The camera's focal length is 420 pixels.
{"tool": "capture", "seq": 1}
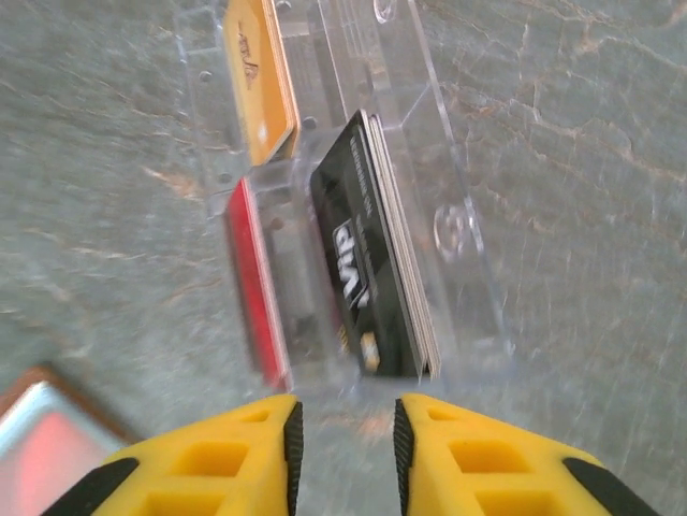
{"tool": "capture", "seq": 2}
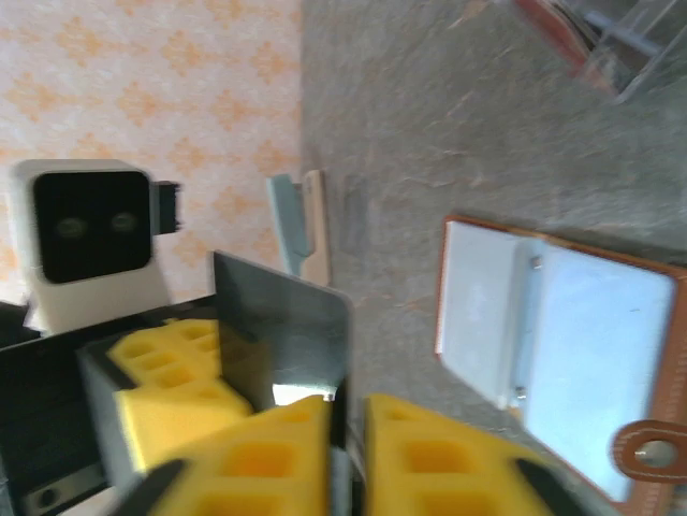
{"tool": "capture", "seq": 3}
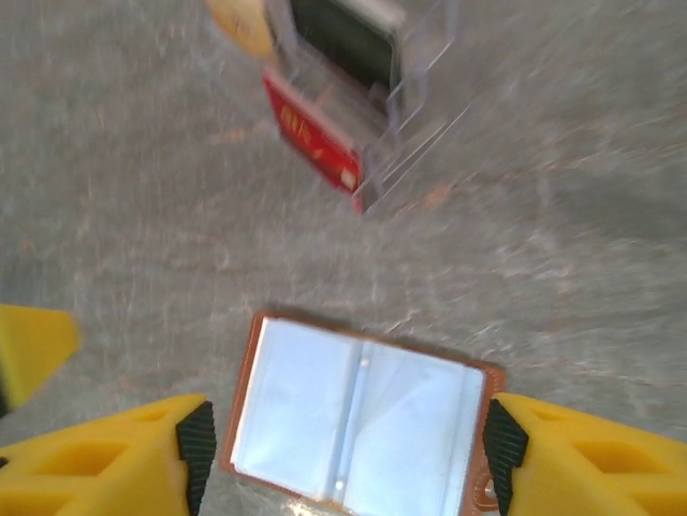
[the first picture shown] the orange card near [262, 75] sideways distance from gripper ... Left by 0.037 metres.
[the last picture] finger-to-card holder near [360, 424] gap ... 0.162 metres.
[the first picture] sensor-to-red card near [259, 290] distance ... 0.177 metres.
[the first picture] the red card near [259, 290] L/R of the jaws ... Left.
